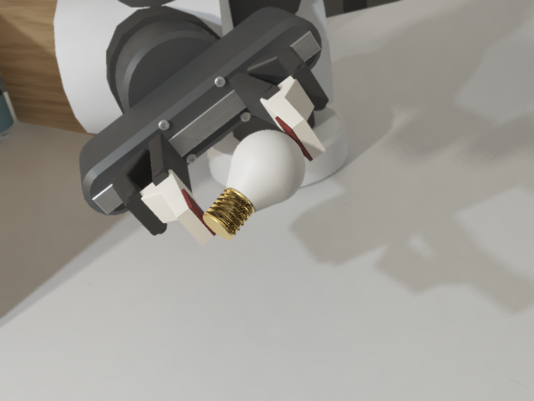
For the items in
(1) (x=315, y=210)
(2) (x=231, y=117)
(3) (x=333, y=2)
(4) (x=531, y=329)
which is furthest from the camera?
(3) (x=333, y=2)

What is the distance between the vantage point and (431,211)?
48.1 cm

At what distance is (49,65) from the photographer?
27.56 inches

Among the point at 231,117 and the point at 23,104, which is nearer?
the point at 231,117

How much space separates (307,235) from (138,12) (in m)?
0.203

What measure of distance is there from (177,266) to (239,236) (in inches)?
2.20

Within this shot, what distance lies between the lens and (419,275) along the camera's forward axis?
16.40 inches

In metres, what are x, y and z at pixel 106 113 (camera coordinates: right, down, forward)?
(-0.109, -0.059, 0.421)

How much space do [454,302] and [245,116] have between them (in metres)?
0.184

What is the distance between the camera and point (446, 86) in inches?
27.42

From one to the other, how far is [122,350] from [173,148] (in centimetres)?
16.1

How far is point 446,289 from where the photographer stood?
1.313ft

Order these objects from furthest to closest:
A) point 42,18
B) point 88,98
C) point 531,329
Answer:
point 42,18
point 88,98
point 531,329

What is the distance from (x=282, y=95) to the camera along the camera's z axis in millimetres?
253

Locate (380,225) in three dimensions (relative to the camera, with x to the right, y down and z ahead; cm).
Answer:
(8.7, 1.9, 47.5)

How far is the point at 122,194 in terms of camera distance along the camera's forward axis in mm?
267

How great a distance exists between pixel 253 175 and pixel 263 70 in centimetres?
8.8

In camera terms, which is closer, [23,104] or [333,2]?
[23,104]

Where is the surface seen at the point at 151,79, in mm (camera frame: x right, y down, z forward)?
(-63, -65, 336)

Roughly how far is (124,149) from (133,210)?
5.0cm

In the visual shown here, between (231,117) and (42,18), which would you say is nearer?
(231,117)

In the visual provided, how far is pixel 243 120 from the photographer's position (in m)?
0.308

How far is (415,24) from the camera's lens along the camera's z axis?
92.1cm
